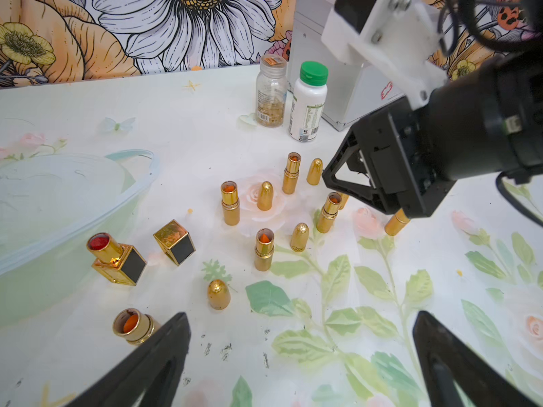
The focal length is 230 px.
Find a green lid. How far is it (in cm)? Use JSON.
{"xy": [314, 73], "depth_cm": 31.8}
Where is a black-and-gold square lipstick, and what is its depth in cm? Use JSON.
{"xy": [115, 257], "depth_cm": 19.6}
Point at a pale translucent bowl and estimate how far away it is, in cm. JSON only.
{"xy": [148, 168], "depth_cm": 31.0}
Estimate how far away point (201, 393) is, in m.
0.187
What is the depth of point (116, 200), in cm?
27.4
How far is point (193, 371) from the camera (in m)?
0.195
